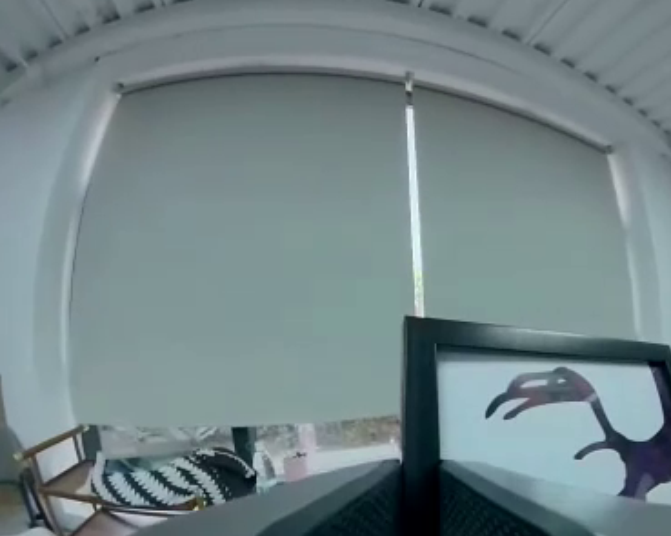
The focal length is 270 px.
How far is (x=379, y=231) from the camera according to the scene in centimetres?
128.1

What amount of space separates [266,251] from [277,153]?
48.7 cm

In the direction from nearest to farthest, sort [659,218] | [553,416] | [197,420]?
[553,416] → [197,420] → [659,218]

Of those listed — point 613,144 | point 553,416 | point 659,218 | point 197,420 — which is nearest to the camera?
point 553,416

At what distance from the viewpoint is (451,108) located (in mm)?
1484

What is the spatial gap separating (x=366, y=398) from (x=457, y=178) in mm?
1200

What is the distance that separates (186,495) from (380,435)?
0.984 meters

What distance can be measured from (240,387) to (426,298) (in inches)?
35.57

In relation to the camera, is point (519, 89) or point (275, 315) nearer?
point (275, 315)

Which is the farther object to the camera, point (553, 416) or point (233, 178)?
point (233, 178)

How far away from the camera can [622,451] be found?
68 mm

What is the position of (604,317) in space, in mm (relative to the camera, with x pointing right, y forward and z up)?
(1701, 1198, -233)

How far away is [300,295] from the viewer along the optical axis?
120.6 cm

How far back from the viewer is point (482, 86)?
1.421m

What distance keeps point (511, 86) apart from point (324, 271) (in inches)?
63.04

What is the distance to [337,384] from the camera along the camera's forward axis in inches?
43.87

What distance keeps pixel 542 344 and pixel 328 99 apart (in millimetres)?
1649

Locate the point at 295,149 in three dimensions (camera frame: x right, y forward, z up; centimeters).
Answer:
(-20.6, 137.2, 56.9)

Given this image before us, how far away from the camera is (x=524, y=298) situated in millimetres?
1215

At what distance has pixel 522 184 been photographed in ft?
4.541

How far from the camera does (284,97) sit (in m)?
1.451

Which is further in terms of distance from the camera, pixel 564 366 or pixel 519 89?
pixel 519 89

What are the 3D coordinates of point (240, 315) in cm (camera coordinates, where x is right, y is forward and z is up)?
(-40.3, 118.5, -18.8)
